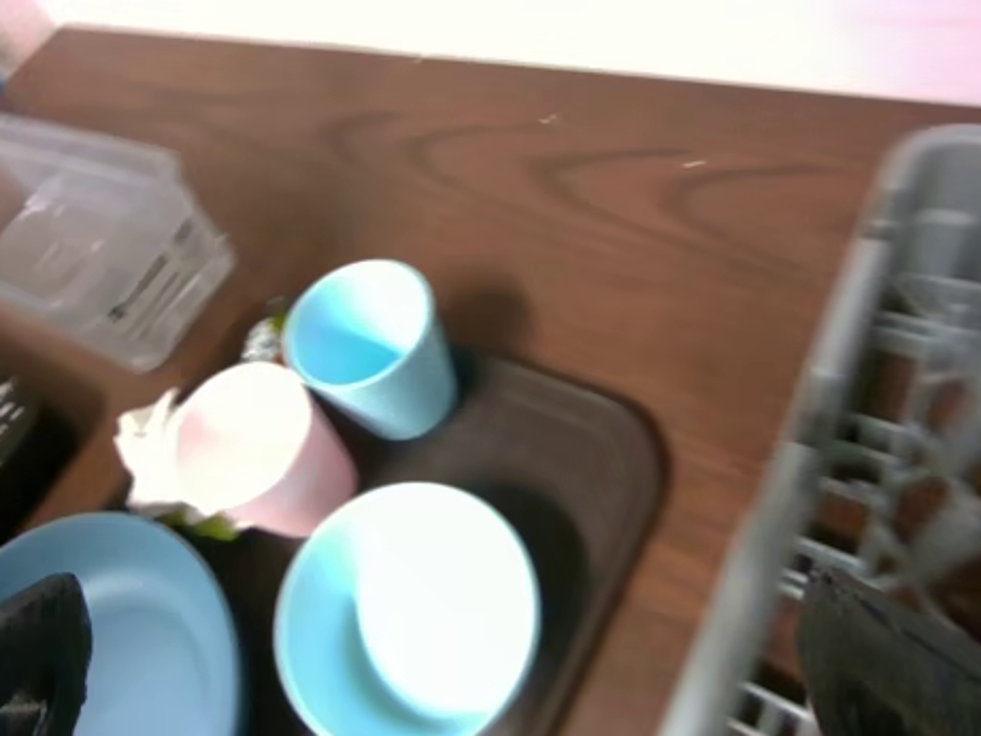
Q: Gripper needs clearance from the light blue cup near (364,349). Right or left?
A: right
Q: Assess: does a 200 millimetres forward motion of the gripper take the fingertips past the light blue cup near (364,349)? Answer yes or no.
A: no
Q: Assuming the camera doesn't move, which way should the pink cup near (262,464) be pushed sideways so it sits in the horizontal centre of the image?
A: right
Q: Would 400 millimetres of travel straight ahead put the fingertips short of the pink cup near (262,464)? Answer yes or no.
A: no
